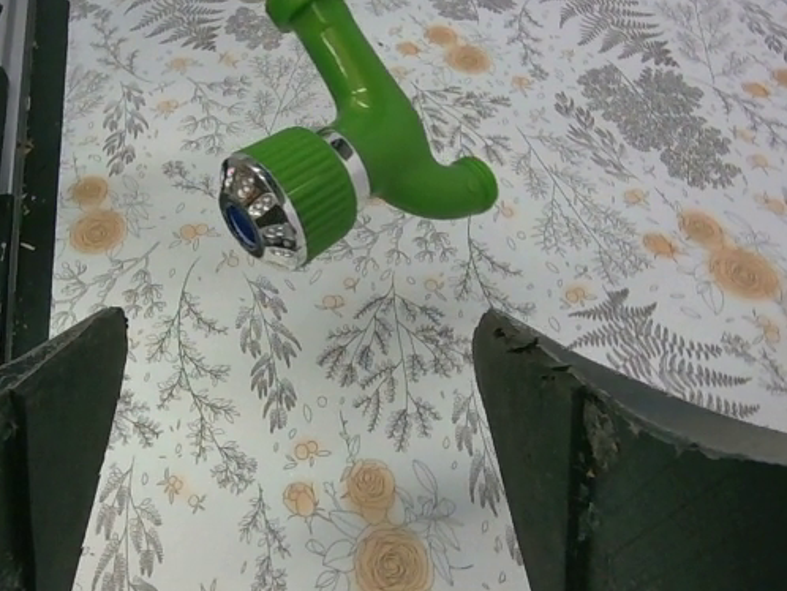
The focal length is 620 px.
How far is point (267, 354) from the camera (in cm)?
38.5
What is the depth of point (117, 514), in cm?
32.9
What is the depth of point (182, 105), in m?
0.52
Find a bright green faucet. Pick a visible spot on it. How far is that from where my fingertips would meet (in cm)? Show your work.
Where the fingertips would meet: pixel (298, 325), depth ≈ 14.9 cm
Bright green faucet: pixel (297, 185), depth ≈ 17.0 cm
Forward = object depth - fingertip depth = 17.0 - 14.9 = 2.1 cm
Right of the fingertips ≈ 0.0 cm
Down from the fingertips ≈ -3.6 cm
Straight-line distance = √(forward² + right² + down²) = √(2.1² + 0.0² + (-3.6)²) = 4.2 cm
